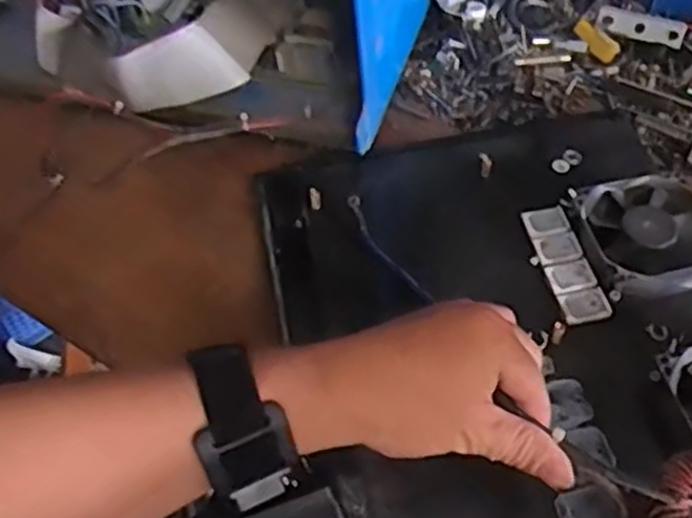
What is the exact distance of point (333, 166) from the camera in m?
0.546

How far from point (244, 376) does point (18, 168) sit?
33.5 cm

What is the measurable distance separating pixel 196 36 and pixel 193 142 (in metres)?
0.078

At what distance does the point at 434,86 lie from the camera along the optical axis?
63.8 cm

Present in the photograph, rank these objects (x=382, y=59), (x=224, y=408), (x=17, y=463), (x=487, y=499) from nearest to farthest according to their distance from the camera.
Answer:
(x=17, y=463), (x=224, y=408), (x=487, y=499), (x=382, y=59)

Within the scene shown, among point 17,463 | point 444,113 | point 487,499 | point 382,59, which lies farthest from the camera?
point 444,113

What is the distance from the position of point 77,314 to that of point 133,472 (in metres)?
0.240

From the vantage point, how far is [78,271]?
0.539 m

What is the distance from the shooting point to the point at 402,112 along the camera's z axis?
1.992 feet

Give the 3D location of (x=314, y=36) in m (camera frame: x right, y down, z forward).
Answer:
(-0.022, -0.172, 0.606)

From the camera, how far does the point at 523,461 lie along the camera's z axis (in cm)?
33.8

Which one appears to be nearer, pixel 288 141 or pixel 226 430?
pixel 226 430

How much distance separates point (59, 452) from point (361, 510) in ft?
0.541

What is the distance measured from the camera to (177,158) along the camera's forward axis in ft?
1.871

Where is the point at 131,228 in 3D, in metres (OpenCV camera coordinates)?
(-0.142, -0.021, 0.545)

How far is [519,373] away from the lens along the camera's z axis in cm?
34.8

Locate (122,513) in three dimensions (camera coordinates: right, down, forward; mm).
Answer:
(-83, 97, 308)

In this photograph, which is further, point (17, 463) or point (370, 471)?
point (370, 471)

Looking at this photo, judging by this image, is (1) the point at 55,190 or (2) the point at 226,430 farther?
(1) the point at 55,190

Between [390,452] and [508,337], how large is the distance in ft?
0.241

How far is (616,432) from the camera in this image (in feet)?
1.345

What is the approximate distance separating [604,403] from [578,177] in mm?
180

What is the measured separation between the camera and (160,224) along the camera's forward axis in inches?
21.61
